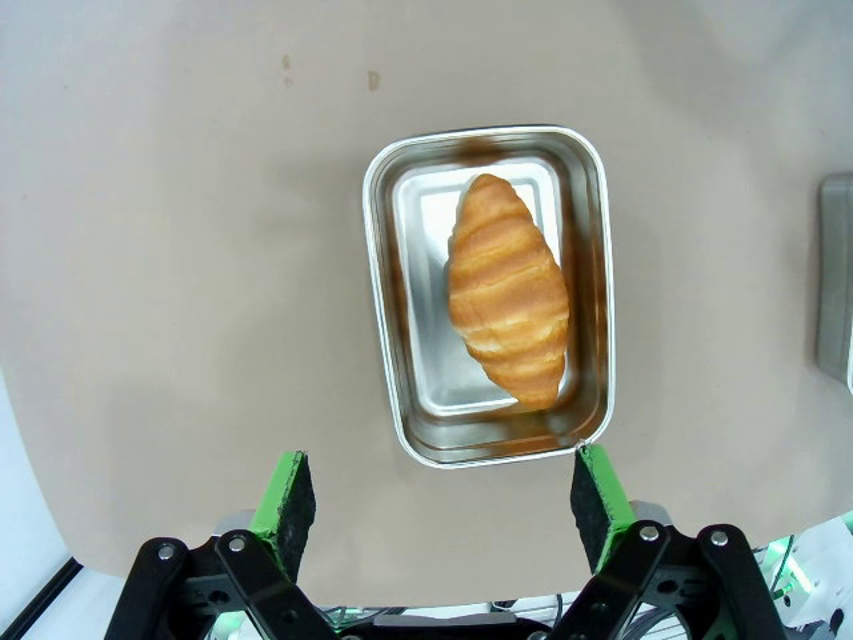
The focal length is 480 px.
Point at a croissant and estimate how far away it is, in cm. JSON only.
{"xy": [508, 306], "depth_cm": 25.8}
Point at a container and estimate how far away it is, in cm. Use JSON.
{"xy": [457, 419], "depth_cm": 32.3}
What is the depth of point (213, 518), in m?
0.35
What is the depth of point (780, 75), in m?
0.26
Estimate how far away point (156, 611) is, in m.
0.07
